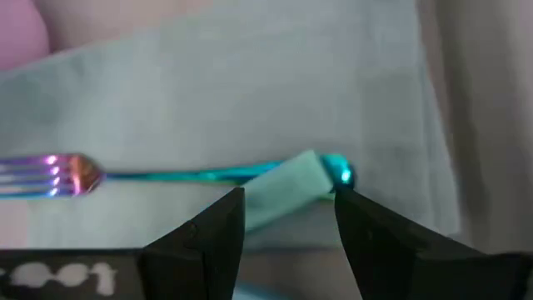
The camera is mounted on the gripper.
The depth at the fork at (50, 174) is 15.8cm.
Lining my fingers up with the fork at (50, 174) takes a sideways move of 14.0cm to the left.
